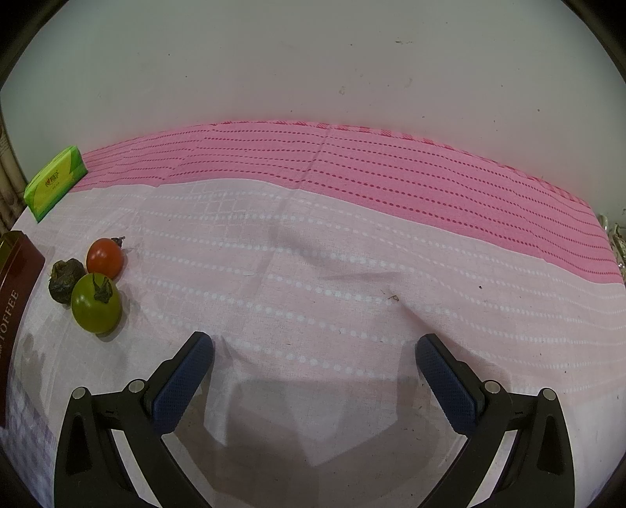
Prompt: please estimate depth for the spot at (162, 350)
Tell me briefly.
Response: Seen from the camera, the spot at (162, 350) lies at a depth of 0.109 metres.

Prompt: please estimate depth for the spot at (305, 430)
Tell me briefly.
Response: Seen from the camera, the spot at (305, 430) lies at a depth of 0.091 metres.

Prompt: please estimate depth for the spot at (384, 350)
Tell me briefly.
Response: Seen from the camera, the spot at (384, 350) lies at a depth of 0.113 metres.

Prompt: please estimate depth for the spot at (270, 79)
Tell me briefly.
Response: Seen from the camera, the spot at (270, 79) lies at a depth of 0.227 metres.

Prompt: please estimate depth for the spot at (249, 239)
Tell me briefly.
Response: Seen from the camera, the spot at (249, 239) lies at a depth of 0.153 metres.

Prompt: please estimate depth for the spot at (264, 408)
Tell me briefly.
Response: Seen from the camera, the spot at (264, 408) lies at a depth of 0.096 metres.

